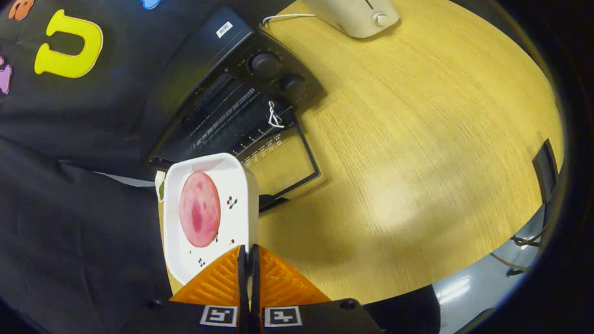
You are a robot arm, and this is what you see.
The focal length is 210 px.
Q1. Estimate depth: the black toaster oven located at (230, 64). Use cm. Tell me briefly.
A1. It's about 21.9 centimetres away.

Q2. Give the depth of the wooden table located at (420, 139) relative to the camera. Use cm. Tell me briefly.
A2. Looks like 24.8 centimetres.

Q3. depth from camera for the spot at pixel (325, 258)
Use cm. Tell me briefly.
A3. Looks like 27.9 centimetres.

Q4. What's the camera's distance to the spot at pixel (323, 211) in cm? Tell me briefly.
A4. 30.5 centimetres, roughly.

